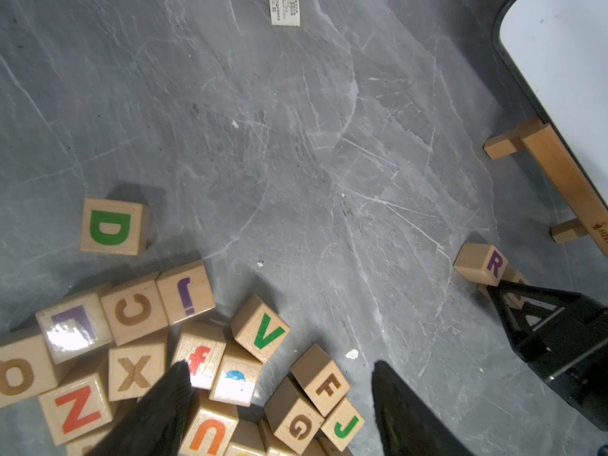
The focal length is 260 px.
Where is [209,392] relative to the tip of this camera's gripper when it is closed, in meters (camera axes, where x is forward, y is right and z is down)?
(0.068, -0.056, 0.050)

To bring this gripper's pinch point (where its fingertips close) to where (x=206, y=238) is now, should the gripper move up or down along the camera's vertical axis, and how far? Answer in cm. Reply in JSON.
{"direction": "up", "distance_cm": 4.3}

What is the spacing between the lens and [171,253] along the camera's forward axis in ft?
0.577

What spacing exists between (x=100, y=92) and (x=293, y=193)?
147 millimetres

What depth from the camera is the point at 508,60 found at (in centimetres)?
23.4

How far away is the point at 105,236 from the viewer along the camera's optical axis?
0.448ft

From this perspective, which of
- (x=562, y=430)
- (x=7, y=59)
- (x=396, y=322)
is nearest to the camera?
(x=7, y=59)

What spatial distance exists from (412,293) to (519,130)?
0.181 meters

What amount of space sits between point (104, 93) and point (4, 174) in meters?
0.074

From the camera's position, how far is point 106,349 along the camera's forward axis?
0.491ft

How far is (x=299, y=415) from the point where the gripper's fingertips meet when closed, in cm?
11.7

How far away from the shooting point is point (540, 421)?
13.76 inches

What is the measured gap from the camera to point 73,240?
153 millimetres

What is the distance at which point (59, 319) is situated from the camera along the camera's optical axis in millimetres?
128

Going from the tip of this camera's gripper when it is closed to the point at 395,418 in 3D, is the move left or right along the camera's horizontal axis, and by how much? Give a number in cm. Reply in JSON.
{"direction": "right", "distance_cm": 3.4}

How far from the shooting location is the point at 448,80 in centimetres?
28.1

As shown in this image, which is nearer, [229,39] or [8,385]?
[8,385]

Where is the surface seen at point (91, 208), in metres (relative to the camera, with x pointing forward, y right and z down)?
(0.134, -0.119, -0.010)

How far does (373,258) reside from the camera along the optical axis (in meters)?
0.245

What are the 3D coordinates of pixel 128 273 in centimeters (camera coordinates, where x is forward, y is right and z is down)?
(16.5, -12.0, 2.9)

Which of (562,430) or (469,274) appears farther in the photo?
(562,430)

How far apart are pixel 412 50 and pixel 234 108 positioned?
190mm

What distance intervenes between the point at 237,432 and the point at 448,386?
9.03 inches

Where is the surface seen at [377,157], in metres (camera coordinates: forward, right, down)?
(0.246, 0.068, -0.062)

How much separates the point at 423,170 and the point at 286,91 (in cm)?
15.6

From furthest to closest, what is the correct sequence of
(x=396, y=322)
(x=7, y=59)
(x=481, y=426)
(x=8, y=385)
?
(x=481, y=426) > (x=396, y=322) > (x=7, y=59) > (x=8, y=385)

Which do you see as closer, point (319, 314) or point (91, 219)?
point (91, 219)
